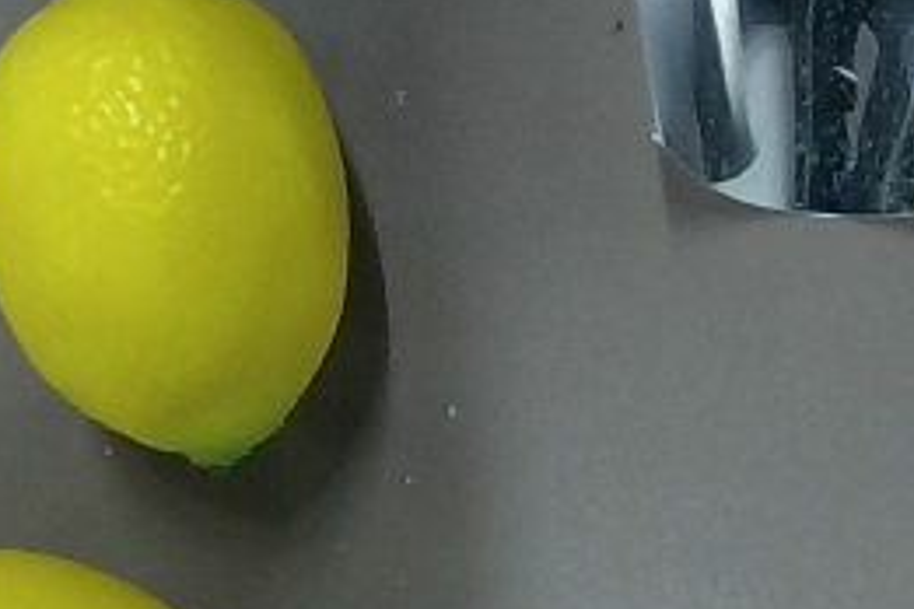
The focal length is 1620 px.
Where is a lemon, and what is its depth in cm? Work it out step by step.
Position in the image: (159, 215)
Edge pixels: (66, 393), (259, 8)
Size in pixels = sqrt((259 - 66)^2 + (393 - 8)^2) = 431 px
Physical size: about 7.5 cm
Distance = focal length * physical size / size in pixels = 1620 * 7.5 / 431 = 28.2 cm
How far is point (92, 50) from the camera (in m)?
0.273
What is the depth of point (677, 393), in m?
0.321
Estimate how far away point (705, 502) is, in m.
0.321
